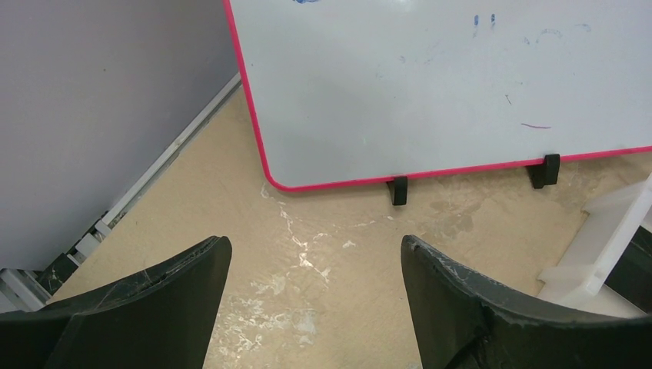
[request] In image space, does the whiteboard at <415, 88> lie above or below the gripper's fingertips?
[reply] Above
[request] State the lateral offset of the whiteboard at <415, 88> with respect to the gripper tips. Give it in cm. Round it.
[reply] Right by 8 cm
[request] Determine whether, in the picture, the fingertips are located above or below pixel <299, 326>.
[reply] Above
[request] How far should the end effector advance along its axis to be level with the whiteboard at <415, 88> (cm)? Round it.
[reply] 18 cm
